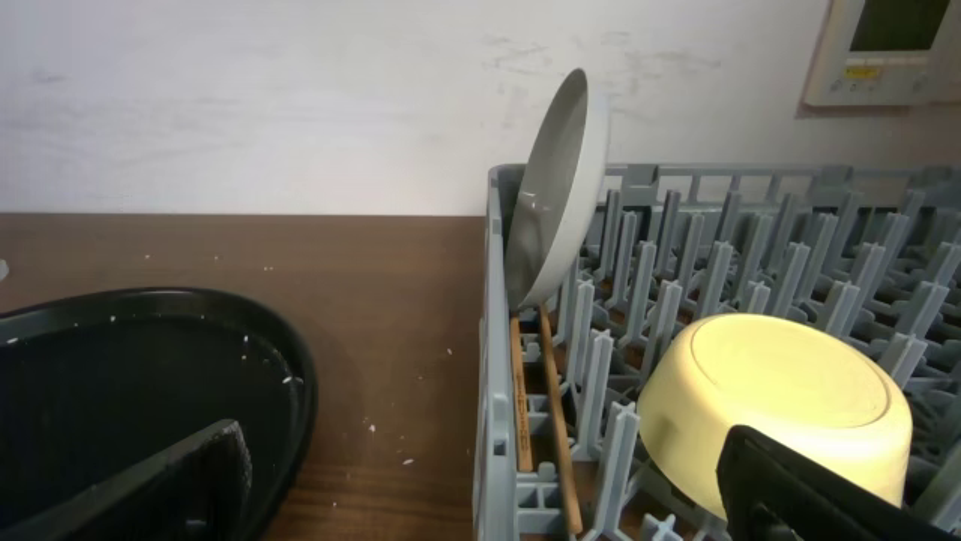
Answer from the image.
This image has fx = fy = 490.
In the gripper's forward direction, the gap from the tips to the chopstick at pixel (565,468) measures 121 mm.
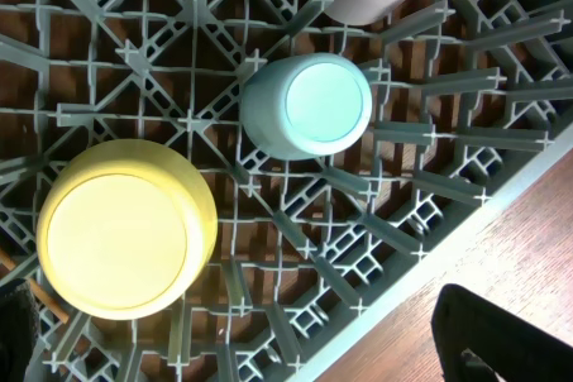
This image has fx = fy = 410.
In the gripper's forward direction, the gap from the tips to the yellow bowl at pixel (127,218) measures 129 mm.
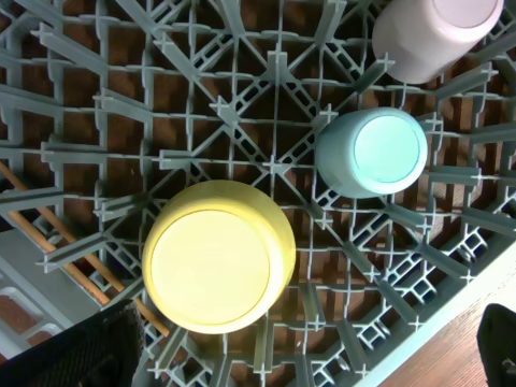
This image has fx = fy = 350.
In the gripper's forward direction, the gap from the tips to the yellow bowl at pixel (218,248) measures 129 mm.
